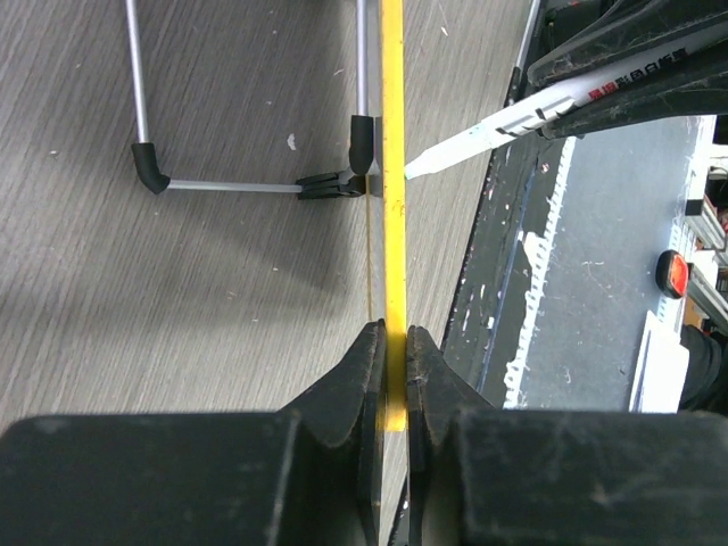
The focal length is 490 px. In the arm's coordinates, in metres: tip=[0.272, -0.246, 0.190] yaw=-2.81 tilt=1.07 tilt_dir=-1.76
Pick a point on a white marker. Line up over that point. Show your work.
White marker: pixel (516, 120)
Going straight down, the gripper lands at: (191, 305)
Offset right in the image ≈ 0.029 m
Offset up in the image ≈ 0.066 m
Image right, in the arm's axes = (cos(yaw), sin(yaw)) = (cos(-2.81), sin(-2.81)) = (-0.946, -0.326)
Image up, in the arm's axes = (-sin(yaw), cos(yaw)) = (0.326, -0.946)
Move = offset right * image right + offset up * image up = 0.029 * (-0.946, -0.326) + 0.066 * (0.326, -0.946) = (-0.006, -0.072) m
Goal = tip + move = (0.272, -0.246) + (-0.006, -0.072) = (0.266, -0.318) m
Distance to move = sqrt((-0.006)^2 + (-0.072)^2) = 0.072 m
Lined up before the move (within 0.02 m)? 0.072 >= 0.02, so no
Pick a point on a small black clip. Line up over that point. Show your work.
Small black clip: pixel (336, 184)
Going straight down, the gripper lands at: (191, 305)
Offset right in the image ≈ 0.092 m
Offset up in the image ≈ 0.078 m
Image right, in the arm's axes = (cos(yaw), sin(yaw)) = (cos(-2.81), sin(-2.81)) = (-0.946, -0.326)
Image up, in the arm's axes = (-sin(yaw), cos(yaw)) = (0.326, -0.946)
Move = offset right * image right + offset up * image up = 0.092 * (-0.946, -0.326) + 0.078 * (0.326, -0.946) = (-0.062, -0.104) m
Goal = tip + move = (0.272, -0.246) + (-0.062, -0.104) = (0.210, -0.350) m
Distance to move = sqrt((-0.062)^2 + (-0.104)^2) = 0.121 m
Lined up before the move (within 0.02 m)? 0.121 >= 0.02, so no
